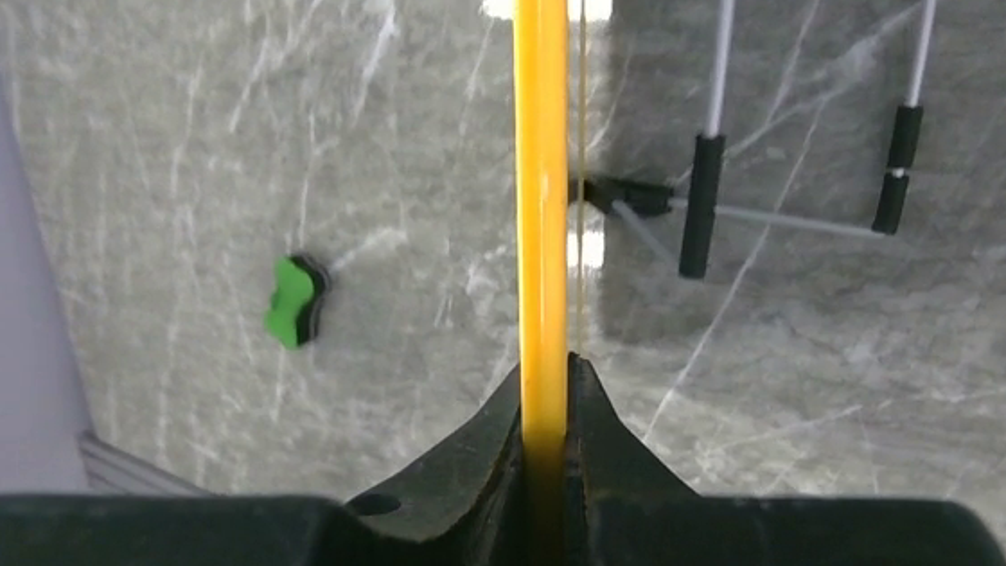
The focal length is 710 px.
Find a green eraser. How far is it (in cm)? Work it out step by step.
Position in the image: (300, 277)
Edge pixels: (272, 296), (320, 305)
Span in pixels = √((320 − 272)² + (305 − 296)²) = 49 px
Actual span ≈ 3.5 cm
Distance = focal length × actual span ÷ span in pixels = 710 × 3.5 ÷ 49 = 50.7 cm
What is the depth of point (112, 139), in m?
0.585
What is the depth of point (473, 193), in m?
0.427
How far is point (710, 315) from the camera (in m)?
0.377
